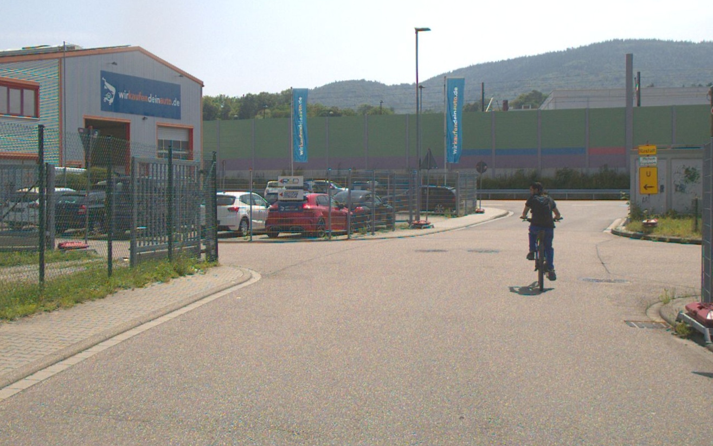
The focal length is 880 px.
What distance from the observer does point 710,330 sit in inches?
375

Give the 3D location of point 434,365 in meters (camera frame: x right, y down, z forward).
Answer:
(0.67, 1.18, 7.73)

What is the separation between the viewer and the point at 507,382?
7.18 meters

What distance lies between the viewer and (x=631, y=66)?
6986 cm

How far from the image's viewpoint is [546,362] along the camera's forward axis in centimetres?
801

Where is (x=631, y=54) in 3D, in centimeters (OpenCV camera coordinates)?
(2166, -1266, 6980)

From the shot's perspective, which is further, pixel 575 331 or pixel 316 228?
pixel 316 228

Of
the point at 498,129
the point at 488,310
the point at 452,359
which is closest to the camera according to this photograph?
the point at 452,359

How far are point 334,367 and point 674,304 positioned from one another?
20.9 ft

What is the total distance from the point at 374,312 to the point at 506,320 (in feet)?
5.20

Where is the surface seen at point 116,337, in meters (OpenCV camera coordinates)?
(-2.38, 1.08, 8.61)

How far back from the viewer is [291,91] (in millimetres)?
62245

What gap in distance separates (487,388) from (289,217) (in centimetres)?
2116

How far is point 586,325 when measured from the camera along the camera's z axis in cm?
1022

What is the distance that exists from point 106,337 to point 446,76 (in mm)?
48818

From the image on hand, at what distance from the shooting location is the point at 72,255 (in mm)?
19608

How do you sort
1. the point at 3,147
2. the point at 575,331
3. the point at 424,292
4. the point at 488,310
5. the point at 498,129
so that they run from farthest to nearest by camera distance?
the point at 498,129 → the point at 3,147 → the point at 424,292 → the point at 488,310 → the point at 575,331

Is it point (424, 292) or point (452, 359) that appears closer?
point (452, 359)

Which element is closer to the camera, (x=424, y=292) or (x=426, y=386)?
(x=426, y=386)

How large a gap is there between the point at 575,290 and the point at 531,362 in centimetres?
579

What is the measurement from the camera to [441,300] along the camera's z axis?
11.9 m

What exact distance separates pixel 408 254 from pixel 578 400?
43.1ft

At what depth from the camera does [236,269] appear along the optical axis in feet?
51.9
